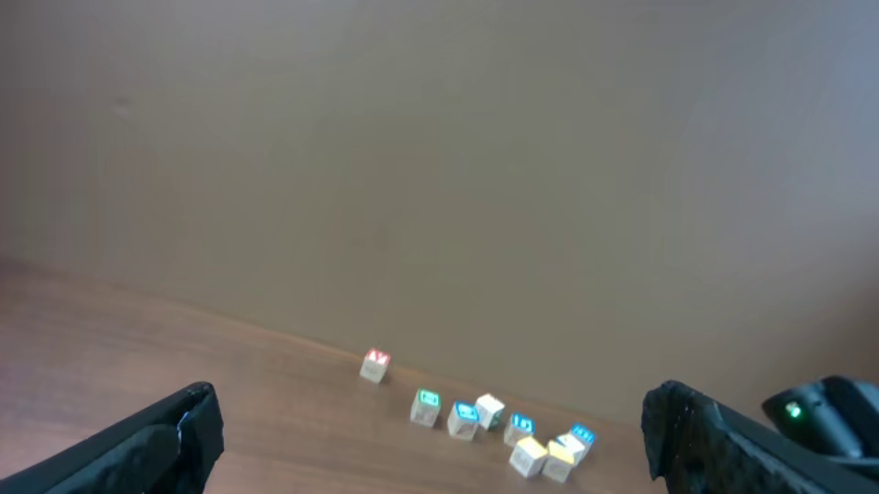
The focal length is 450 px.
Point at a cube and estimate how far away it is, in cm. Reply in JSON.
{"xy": [529, 454], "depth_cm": 52.8}
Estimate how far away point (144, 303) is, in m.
0.597
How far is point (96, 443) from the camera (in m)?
0.066
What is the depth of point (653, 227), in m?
0.657
